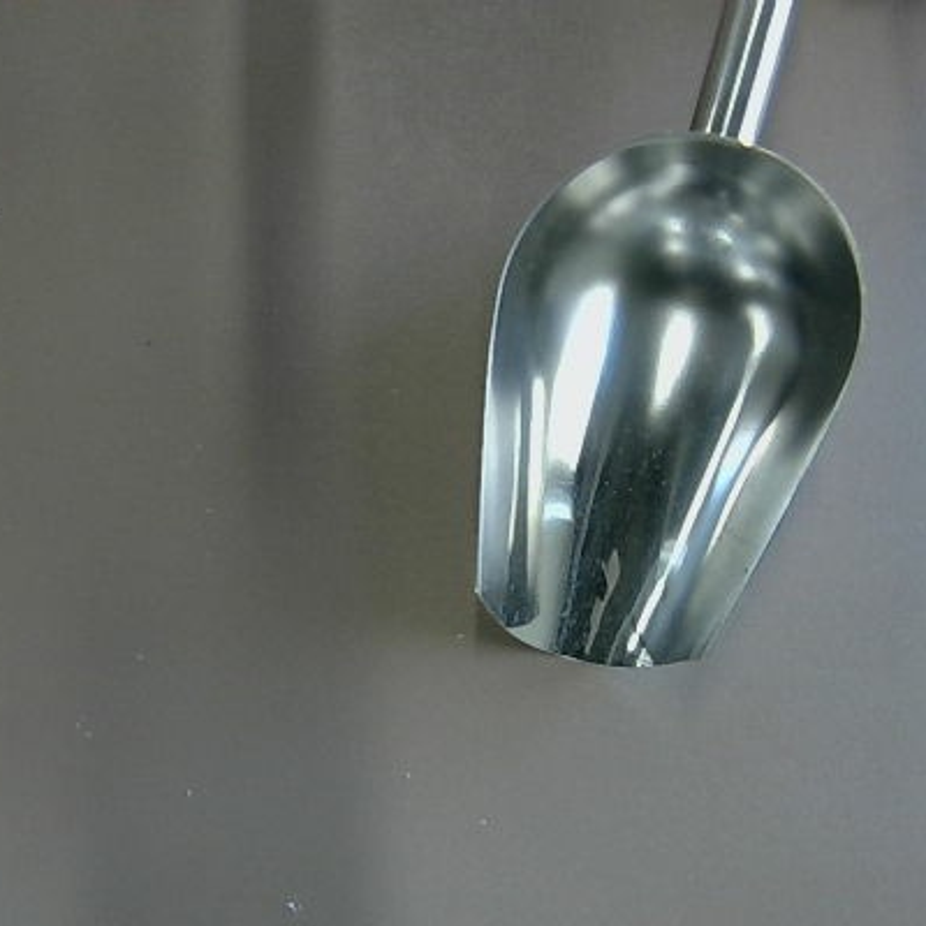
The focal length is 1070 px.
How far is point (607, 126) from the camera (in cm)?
32.7
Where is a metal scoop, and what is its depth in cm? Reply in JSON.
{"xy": [665, 441], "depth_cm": 30.2}
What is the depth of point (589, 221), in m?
0.297
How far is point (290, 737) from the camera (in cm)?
32.7
